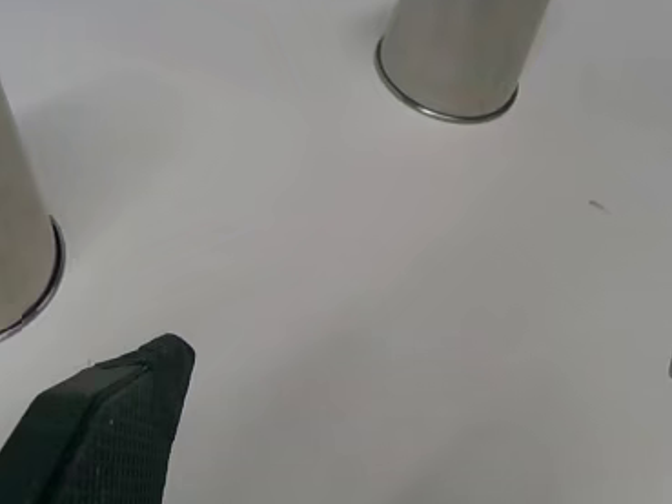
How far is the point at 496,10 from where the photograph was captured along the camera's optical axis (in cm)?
25.4

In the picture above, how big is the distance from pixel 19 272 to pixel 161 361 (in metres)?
0.12

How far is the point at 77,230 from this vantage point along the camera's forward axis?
0.22m

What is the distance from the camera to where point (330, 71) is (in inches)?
11.19

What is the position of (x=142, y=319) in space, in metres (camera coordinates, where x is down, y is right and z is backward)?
(0.020, -0.055, -0.209)

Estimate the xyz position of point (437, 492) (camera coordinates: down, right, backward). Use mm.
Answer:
(64, 27, -185)

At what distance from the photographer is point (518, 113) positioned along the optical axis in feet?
0.95

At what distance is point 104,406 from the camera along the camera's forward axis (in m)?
0.07

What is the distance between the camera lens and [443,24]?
0.864 feet

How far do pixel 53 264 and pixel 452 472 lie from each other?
129mm

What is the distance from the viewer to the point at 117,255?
0.22 metres

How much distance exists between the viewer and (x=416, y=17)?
0.884 feet

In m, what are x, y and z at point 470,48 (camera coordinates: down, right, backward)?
(-0.074, 0.049, -0.265)

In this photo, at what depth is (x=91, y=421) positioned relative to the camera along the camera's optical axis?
0.233 feet
